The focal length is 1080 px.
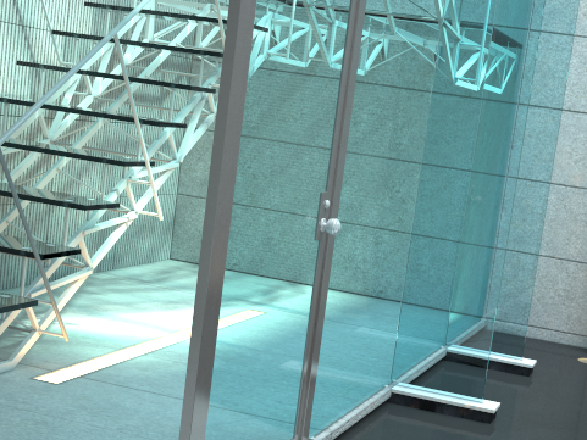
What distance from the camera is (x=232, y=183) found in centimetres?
258

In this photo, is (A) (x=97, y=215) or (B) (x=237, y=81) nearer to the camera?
(B) (x=237, y=81)

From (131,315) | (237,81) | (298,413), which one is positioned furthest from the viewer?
(131,315)

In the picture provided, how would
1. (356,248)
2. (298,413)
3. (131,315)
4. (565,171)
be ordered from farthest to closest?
1. (565,171)
2. (131,315)
3. (356,248)
4. (298,413)

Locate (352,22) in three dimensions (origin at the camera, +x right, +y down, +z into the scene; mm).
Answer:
(173, -573, 3178)

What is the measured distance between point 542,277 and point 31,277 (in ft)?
8.80

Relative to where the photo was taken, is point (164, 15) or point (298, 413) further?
point (164, 15)

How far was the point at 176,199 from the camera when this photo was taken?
668 cm

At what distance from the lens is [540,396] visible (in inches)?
181

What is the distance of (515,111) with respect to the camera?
403cm

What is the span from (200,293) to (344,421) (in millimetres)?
1334

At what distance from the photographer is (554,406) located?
4.45 m

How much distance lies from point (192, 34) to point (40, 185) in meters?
2.36

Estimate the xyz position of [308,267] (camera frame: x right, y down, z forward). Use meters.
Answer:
(0.04, 0.14, 3.17)

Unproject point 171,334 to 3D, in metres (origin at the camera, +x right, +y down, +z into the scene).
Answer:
(-0.52, 0.49, 4.70)

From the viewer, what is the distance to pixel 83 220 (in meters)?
5.76

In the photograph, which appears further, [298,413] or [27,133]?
[27,133]

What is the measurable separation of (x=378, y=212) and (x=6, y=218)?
4.81ft

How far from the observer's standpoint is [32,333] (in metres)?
3.96

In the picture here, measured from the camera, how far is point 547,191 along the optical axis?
16.2 ft

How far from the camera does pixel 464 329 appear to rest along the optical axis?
163 inches

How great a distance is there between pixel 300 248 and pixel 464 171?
123 centimetres

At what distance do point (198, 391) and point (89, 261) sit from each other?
5.79 ft
